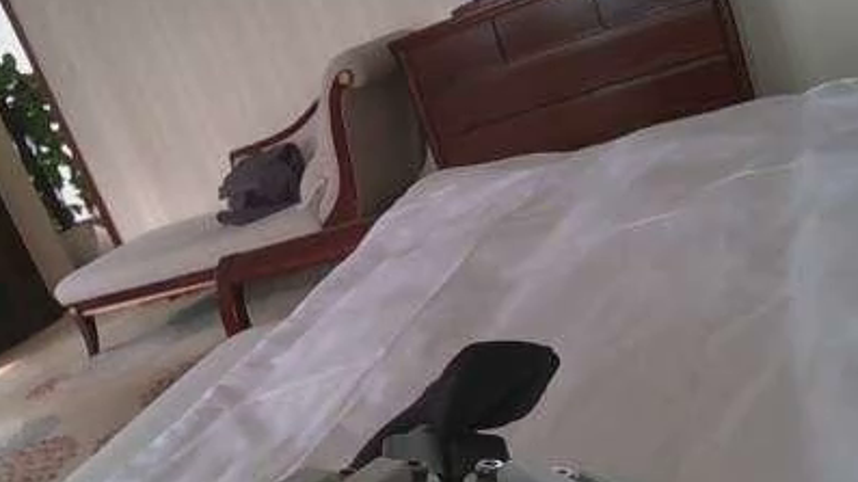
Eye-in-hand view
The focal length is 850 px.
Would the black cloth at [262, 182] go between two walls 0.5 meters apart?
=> Yep.
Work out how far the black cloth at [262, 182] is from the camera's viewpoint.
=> Somewhere near 3.50 meters.
